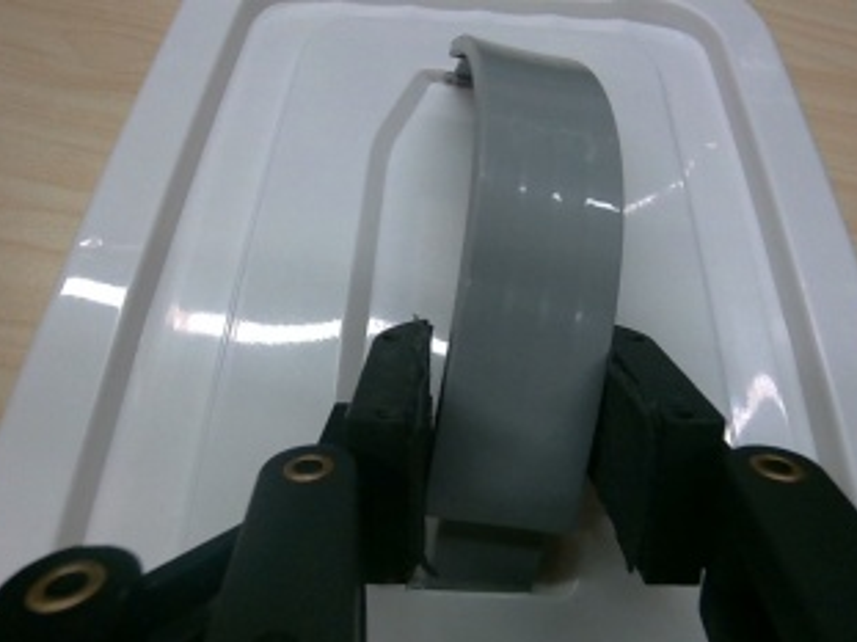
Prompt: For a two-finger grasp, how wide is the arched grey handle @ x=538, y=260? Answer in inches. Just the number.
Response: 0.9

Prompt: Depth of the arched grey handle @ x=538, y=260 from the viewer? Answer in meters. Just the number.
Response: 0.080

